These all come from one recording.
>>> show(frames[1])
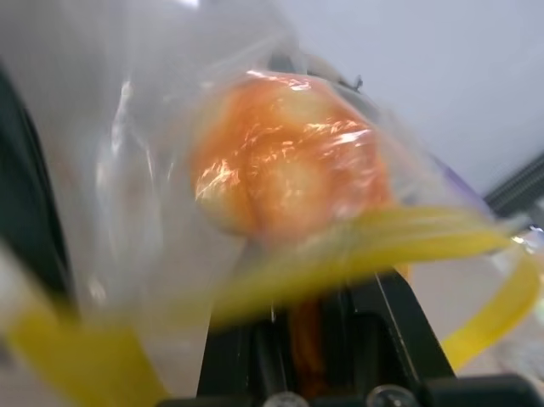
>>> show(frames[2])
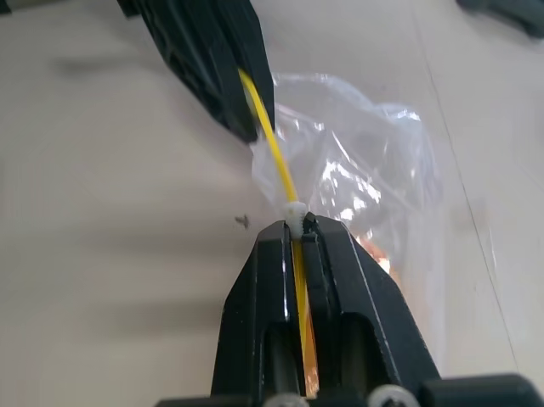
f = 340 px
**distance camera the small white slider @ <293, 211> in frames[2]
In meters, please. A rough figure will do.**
Depth: 0.09 metres.

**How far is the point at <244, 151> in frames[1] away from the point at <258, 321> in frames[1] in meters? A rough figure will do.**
roughly 0.04 metres

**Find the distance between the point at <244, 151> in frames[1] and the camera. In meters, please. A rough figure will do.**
The point at <244, 151> in frames[1] sits about 0.08 metres away.

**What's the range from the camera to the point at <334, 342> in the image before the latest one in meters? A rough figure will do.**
It's roughly 0.07 metres from the lens.

